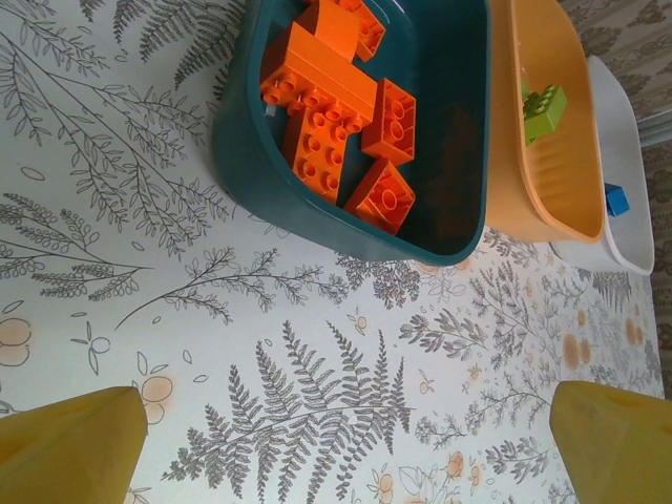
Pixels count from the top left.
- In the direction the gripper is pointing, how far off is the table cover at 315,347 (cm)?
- 11.8 centimeters.
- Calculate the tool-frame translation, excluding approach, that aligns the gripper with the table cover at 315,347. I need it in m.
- Left by 0.016 meters, down by 0.079 meters.
